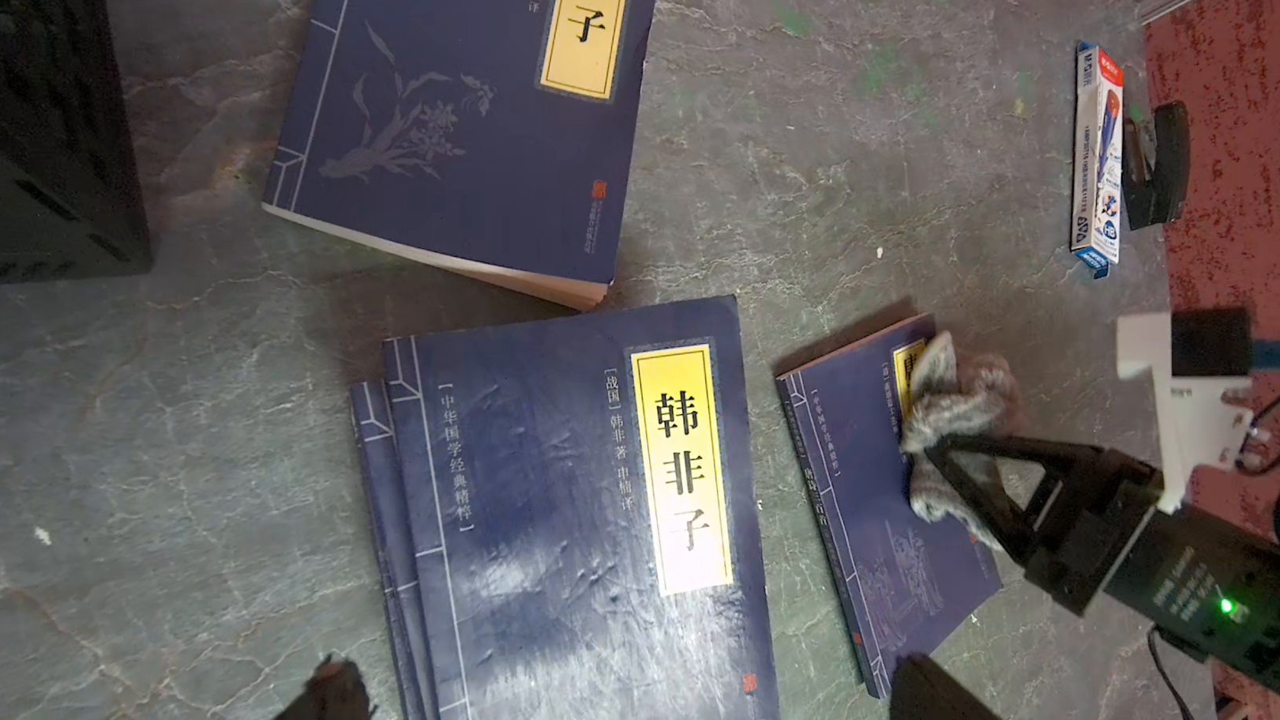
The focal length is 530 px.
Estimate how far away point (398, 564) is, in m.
0.178
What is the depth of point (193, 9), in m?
0.194
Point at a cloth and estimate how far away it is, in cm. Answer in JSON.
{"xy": [965, 401], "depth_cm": 31.5}
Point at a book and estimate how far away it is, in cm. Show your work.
Position in the image: (459, 121)
Edges: (300, 61), (637, 112)
Size in pixels = √((637 - 300)² + (112 - 61)²) = 341 px
True size ≈ 13.2 cm
Distance = focal length · true size / size in pixels = 530 · 13.2 / 341 = 20.5 cm
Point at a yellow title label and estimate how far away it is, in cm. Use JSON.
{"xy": [907, 355], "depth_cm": 34.6}
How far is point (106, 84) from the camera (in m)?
0.173
